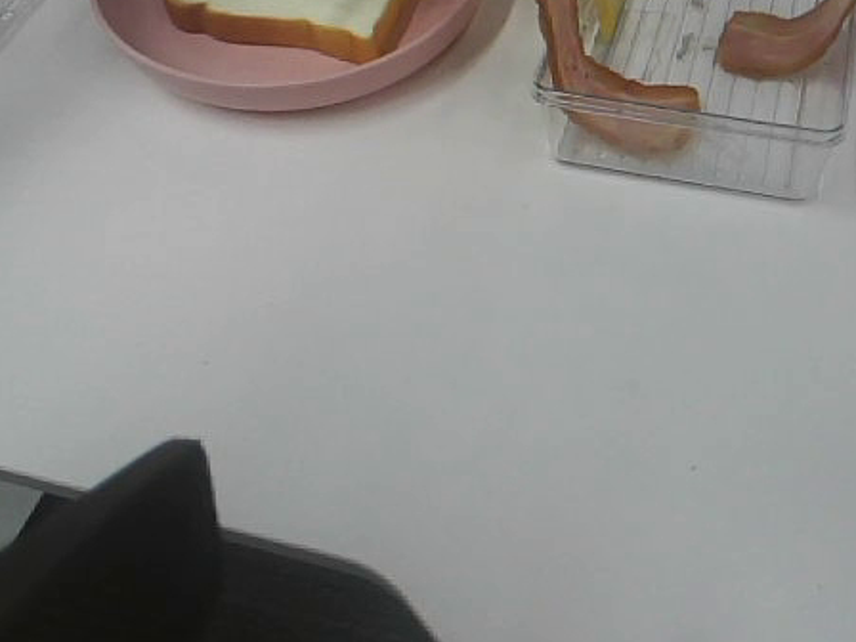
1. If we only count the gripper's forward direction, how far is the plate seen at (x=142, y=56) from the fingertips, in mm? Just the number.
352
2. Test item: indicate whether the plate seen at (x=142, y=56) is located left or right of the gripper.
left
